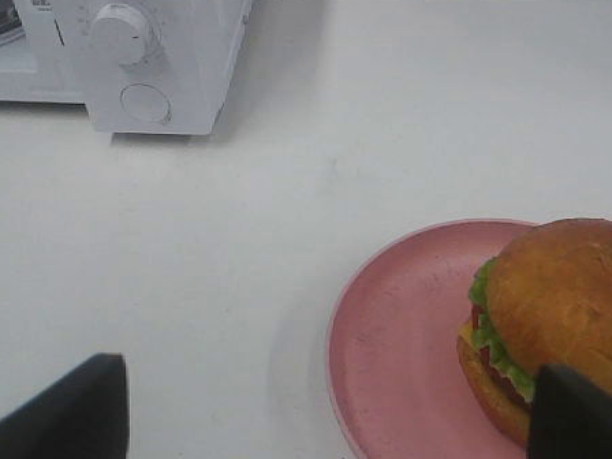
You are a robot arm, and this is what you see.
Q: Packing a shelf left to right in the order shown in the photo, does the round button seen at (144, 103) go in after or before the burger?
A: before
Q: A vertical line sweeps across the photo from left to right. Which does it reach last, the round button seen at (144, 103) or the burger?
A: the burger
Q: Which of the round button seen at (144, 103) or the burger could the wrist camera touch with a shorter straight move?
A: the burger
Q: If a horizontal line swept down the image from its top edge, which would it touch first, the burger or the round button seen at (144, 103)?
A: the round button
